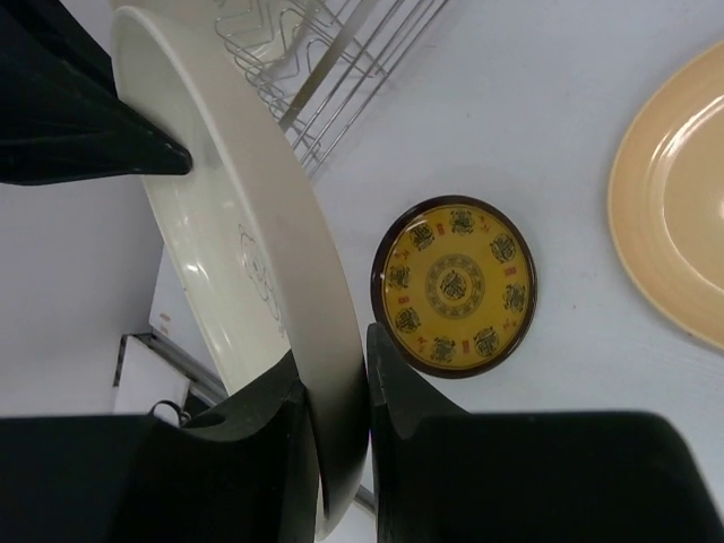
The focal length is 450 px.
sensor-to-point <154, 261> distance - 76.5 cm
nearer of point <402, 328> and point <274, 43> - point <402, 328>
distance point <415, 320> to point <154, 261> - 55.0 cm
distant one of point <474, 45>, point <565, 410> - point <474, 45>
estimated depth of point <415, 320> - 40.0 cm
